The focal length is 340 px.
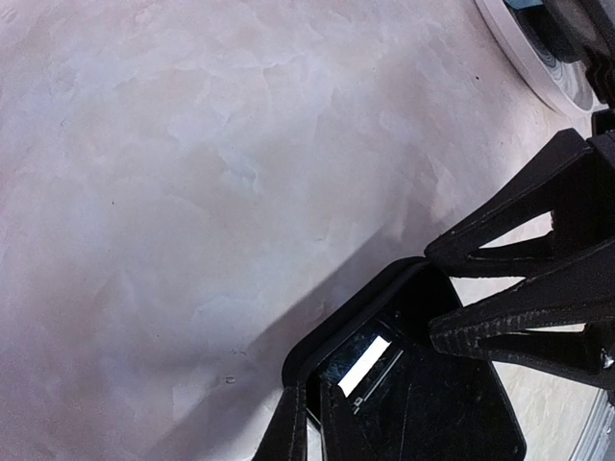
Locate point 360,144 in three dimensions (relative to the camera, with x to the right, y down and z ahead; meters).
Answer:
(0.022, -0.036, 0.137)

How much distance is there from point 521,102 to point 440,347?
0.201 m

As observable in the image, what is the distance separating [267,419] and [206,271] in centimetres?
5.6

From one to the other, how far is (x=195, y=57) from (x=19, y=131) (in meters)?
0.071

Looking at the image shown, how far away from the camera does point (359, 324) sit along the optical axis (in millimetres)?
112

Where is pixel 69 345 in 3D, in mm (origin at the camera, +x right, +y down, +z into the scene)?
(-75, 36, 84)

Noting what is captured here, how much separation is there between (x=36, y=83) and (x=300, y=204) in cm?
11.1

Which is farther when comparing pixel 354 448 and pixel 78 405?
pixel 78 405

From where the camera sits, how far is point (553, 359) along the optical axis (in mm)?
93

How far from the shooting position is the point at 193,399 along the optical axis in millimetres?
98

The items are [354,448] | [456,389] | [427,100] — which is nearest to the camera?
[354,448]

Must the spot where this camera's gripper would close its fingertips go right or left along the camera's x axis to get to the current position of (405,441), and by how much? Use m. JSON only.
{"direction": "right", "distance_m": 0.036}

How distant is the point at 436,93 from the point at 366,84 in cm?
4.7

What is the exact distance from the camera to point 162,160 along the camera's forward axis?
0.104 m

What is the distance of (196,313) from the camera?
10.3 cm

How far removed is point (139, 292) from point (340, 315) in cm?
7.0

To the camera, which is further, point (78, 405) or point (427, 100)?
point (427, 100)

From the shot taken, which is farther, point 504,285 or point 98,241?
point 504,285

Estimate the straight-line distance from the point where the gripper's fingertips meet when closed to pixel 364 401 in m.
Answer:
0.023

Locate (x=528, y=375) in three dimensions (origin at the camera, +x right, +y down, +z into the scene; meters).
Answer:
(0.138, 0.091, 0.169)

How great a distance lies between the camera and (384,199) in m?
0.138

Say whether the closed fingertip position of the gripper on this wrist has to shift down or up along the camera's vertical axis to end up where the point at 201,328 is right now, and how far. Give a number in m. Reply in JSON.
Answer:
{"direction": "up", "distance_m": 0.019}

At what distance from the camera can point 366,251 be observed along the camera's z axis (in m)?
0.131

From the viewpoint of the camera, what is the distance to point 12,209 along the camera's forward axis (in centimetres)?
8.1

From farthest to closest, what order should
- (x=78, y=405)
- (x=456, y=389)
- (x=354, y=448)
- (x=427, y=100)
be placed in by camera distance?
(x=427, y=100) → (x=456, y=389) → (x=78, y=405) → (x=354, y=448)

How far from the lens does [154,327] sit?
3.80 inches

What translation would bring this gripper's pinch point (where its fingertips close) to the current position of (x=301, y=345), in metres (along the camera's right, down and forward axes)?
(-0.004, -0.011, 0.020)
